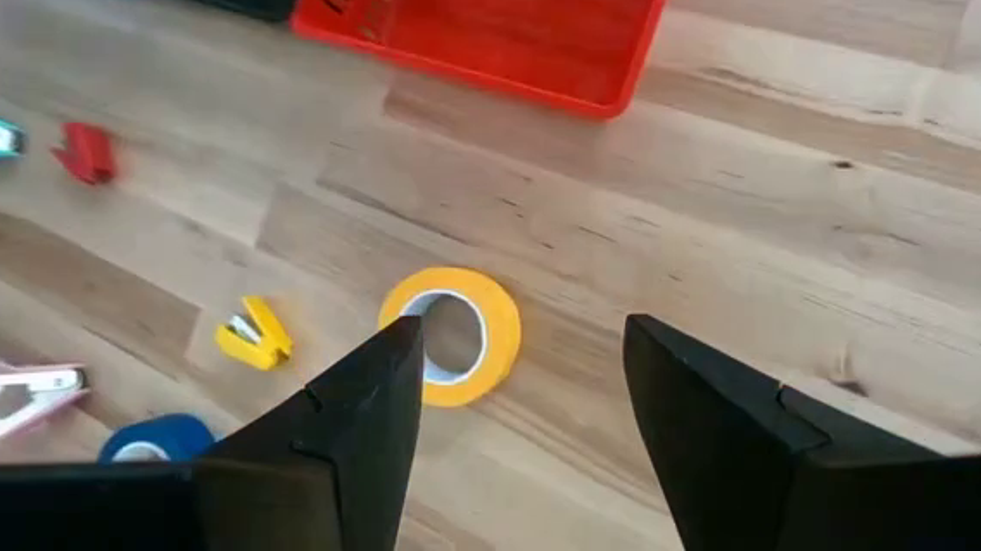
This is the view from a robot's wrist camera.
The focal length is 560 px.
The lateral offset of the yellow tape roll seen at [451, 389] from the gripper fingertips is two centimetres left.
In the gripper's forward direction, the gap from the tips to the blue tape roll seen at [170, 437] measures fourteen centimetres.
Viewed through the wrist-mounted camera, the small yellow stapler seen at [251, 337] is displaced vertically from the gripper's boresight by nine centimetres down.
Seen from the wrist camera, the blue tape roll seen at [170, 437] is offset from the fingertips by seventeen centimetres left.
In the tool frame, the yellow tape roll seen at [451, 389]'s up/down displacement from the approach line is nine centimetres down.
